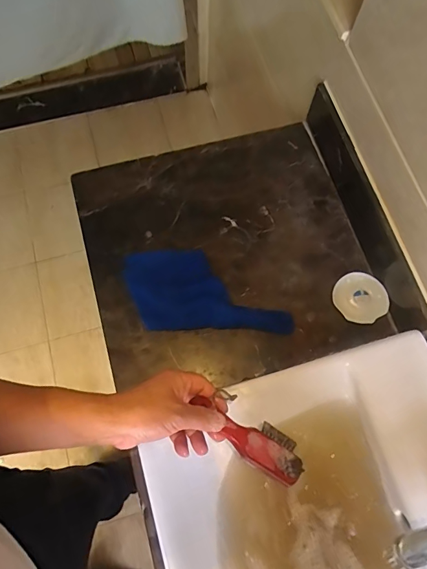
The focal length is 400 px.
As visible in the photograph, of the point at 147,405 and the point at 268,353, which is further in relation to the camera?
the point at 268,353

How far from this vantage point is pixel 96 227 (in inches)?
30.43

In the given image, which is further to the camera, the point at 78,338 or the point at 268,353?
the point at 78,338

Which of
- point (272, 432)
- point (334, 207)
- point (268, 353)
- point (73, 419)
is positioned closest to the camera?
point (73, 419)

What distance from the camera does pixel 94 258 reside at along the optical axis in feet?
2.506

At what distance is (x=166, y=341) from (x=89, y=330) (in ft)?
2.570

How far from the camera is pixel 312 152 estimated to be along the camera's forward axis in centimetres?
83.7

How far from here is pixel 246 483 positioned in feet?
1.793

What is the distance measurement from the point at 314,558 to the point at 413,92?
2.138 ft

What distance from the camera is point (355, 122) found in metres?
0.720

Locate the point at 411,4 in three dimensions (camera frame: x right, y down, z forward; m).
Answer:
(0.262, -0.369, 0.528)

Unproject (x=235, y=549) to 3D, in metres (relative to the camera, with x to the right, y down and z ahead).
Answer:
(0.029, 0.345, 0.519)

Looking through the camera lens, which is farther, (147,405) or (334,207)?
(334,207)

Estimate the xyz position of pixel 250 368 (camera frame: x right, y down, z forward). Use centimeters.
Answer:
(6.4, 14.4, 68.7)

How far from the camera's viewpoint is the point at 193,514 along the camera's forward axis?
53.8 centimetres

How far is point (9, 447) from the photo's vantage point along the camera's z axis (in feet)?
1.356

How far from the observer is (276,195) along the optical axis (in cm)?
79.3

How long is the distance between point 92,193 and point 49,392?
474 mm

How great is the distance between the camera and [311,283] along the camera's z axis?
2.413ft

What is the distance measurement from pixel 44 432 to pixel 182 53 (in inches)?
64.64

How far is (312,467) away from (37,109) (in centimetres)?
172.2

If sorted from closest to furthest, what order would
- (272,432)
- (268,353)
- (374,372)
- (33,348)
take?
(272,432), (374,372), (268,353), (33,348)

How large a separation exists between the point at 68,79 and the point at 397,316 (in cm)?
171.6
